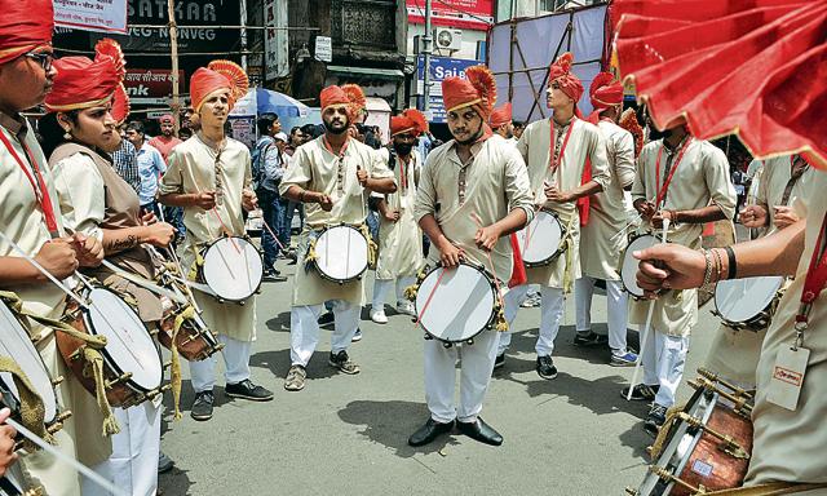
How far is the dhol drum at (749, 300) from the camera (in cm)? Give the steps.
Edges: (713, 292), (782, 292)
Actual size ≈ 32.5 cm
Size in pixels = 782 - 713 = 69 px
Focal length ≈ 650 px
Depth = focal length × actual size / size in pixels = 650 × 32.5 / 69 = 306.2 cm
